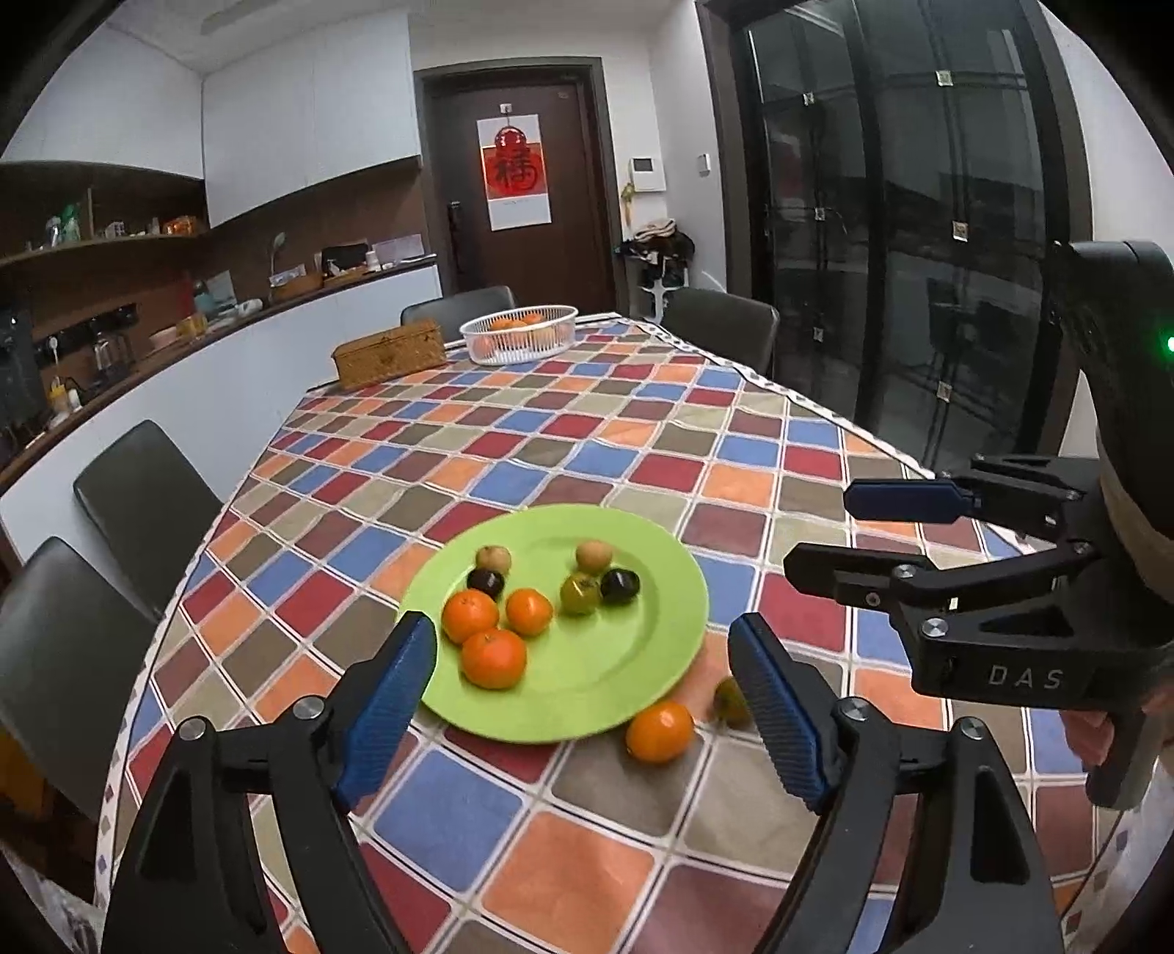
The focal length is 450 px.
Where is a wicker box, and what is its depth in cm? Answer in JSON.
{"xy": [397, 352], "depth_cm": 91.0}
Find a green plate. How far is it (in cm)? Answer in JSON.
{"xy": [593, 671], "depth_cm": 27.1}
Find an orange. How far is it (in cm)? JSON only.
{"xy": [495, 654], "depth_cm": 25.3}
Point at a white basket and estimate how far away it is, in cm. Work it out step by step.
Location: (507, 346)
Opposite edges: (466, 344), (575, 325)
Apparent size = √((575 - 466)² + (344 - 325)²) = 111 px
True size ≈ 23.2 cm
Distance from the camera = focal length · true size / apparent size = 450 · 23.2 / 111 = 94.1 cm
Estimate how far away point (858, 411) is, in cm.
142.3
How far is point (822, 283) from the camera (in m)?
1.449
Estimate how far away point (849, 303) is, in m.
1.351
